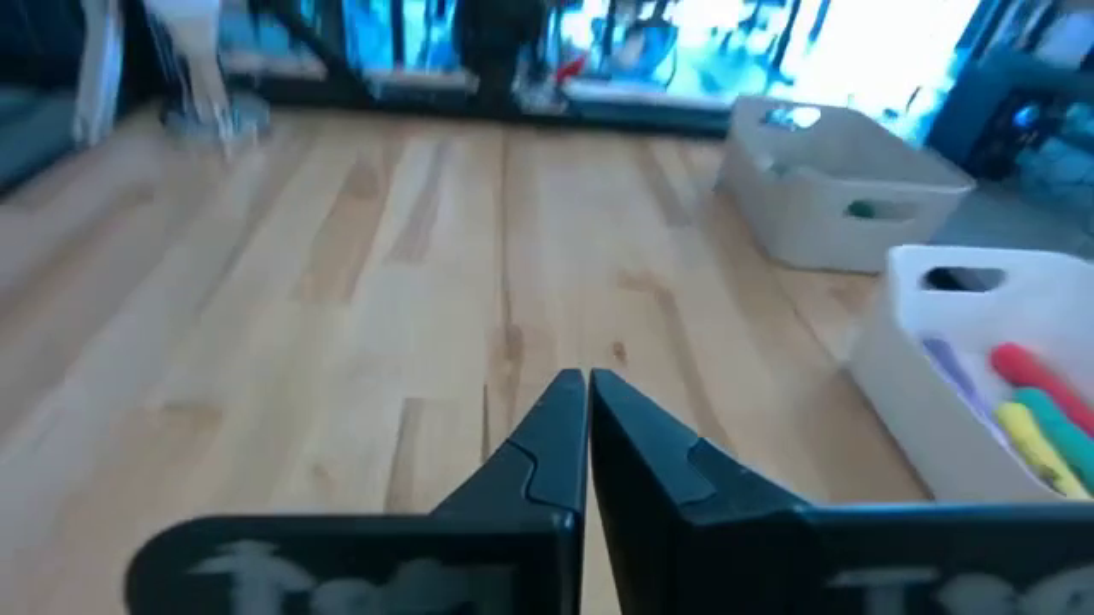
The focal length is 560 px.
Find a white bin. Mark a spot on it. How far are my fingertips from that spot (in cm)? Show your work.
Where the fingertips would meet: at (598, 399), depth ~ 10.9 cm
White bin: at (906, 197), depth ~ 40.6 cm
Ahead = object depth - fingertip depth = 40.6 - 10.9 = 29.7 cm
Right of the fingertips ~ 25.6 cm
Down from the fingertips ~ -9.7 cm
Distance = sqrt(ahead**2 + right**2 + down**2) = sqrt(29.7**2 + 25.6**2 + (-9.7)**2) = 40.4 cm
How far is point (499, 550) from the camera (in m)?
0.03
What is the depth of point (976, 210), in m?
2.57
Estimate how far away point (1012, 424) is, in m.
0.31
